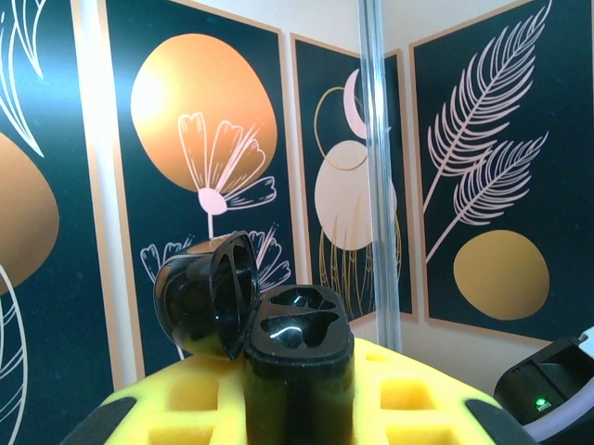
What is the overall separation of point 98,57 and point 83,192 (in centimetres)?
18.5

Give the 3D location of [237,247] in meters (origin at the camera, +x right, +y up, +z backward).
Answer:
(-0.015, -0.006, -0.097)

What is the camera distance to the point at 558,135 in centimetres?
62.6

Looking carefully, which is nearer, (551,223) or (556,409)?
(556,409)

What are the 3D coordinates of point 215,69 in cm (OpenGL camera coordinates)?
(-13.2, 25.8, -61.0)

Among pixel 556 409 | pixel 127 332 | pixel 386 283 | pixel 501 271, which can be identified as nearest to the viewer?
pixel 556 409

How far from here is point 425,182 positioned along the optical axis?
81.7 centimetres

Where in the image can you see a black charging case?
(297, 358)

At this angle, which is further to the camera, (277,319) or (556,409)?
(556,409)

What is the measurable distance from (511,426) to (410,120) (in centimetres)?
84.4

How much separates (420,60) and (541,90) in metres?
0.255

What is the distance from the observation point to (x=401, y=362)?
0.261 ft

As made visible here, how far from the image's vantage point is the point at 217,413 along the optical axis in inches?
2.58

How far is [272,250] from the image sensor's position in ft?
2.268

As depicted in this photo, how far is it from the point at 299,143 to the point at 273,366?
0.695 m

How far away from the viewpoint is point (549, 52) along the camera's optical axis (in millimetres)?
622

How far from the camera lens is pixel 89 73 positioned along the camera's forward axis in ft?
1.592

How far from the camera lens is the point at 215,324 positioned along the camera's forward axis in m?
0.074
